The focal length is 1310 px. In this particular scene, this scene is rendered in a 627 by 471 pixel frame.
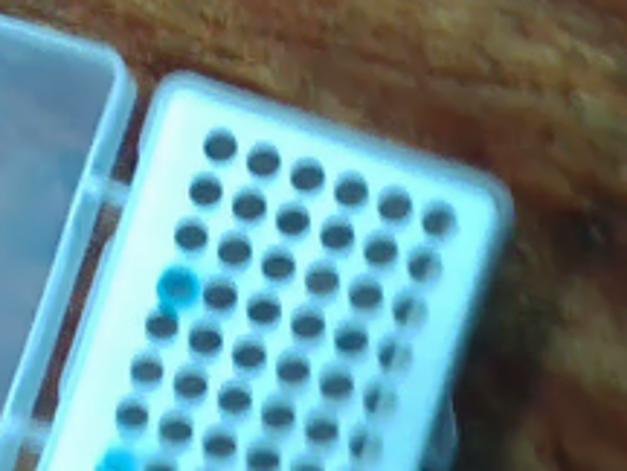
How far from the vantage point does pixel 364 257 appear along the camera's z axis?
29.9 centimetres

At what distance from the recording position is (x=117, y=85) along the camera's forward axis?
0.346 m

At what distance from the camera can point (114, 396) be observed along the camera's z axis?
29.4 centimetres

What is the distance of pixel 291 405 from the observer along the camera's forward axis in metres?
0.299

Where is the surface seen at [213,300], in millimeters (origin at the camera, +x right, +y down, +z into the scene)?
(-23, 15, 298)

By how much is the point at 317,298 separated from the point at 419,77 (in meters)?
0.085

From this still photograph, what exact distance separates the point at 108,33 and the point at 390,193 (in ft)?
0.317

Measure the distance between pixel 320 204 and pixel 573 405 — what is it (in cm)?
10.9

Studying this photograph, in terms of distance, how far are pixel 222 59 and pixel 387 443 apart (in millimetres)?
114

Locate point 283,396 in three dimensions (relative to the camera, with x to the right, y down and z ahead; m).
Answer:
(-0.007, 0.036, 0.298)

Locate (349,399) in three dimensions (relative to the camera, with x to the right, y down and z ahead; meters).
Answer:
(0.008, 0.037, 0.300)

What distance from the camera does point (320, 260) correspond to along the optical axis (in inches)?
11.74

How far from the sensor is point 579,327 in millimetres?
365

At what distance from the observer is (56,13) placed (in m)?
0.345

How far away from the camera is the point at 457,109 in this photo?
0.359m

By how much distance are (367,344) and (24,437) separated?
0.105m

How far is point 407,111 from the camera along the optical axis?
35.7 cm

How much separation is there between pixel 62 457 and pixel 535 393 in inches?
5.33
